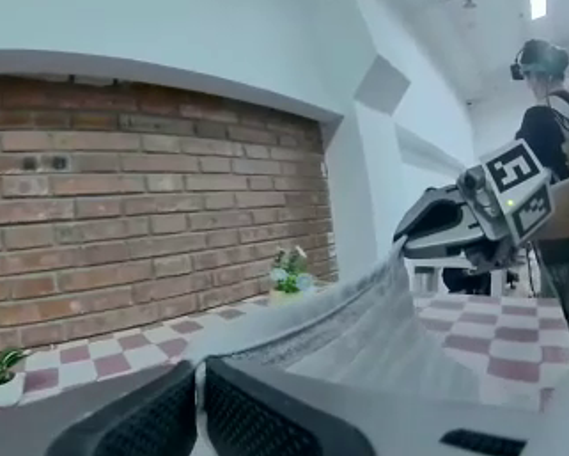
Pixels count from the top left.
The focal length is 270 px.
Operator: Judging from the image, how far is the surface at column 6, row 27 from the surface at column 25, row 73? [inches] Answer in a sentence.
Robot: The estimated distance from the surface at column 25, row 73 to the surface at column 6, row 27 is 5.8 in.
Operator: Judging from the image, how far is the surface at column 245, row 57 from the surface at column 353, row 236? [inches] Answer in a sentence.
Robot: The estimated distance from the surface at column 353, row 236 to the surface at column 245, row 57 is 32.9 in.
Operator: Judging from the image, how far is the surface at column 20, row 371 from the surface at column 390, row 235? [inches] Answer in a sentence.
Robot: The estimated distance from the surface at column 390, row 235 to the surface at column 20, row 371 is 53.5 in.
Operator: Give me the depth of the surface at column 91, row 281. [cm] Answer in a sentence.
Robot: The depth of the surface at column 91, row 281 is 51.9 cm.
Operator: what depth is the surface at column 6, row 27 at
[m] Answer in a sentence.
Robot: From where the picture was taken, the surface at column 6, row 27 is about 0.276 m away.
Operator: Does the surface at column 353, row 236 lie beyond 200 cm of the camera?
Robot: no
